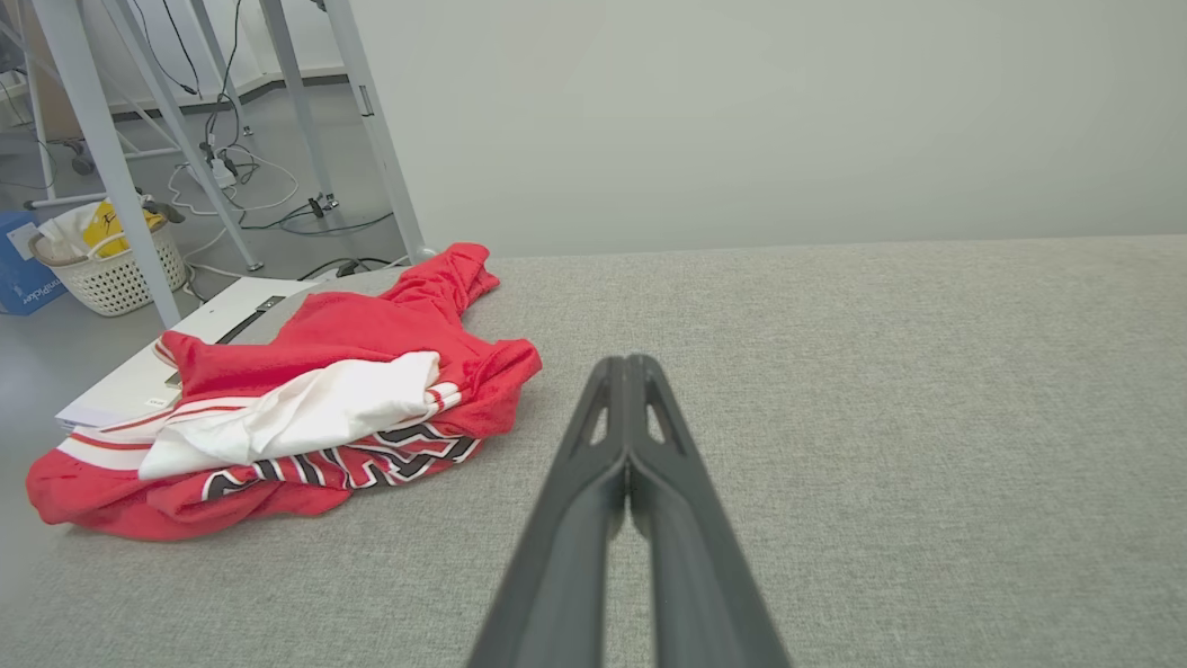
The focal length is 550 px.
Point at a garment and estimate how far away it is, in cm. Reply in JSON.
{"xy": [268, 403], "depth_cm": 25.6}
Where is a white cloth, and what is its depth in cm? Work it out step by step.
Position in the image: (358, 398)
Opposite edges: (140, 463), (438, 374)
Size in pixels = √((438 - 140)² + (463 - 374)²) = 311 px
Physical size ≈ 14.0 cm
Distance from the camera = focal length × physical size / size in pixels = 550 × 14.0 / 311 = 24.8 cm
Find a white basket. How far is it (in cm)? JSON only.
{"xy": [103, 283], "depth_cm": 111.9}
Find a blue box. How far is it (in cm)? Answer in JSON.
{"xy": [17, 283], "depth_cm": 117.5}
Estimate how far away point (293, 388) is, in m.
0.27
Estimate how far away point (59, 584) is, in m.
0.26
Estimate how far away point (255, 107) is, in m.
2.65
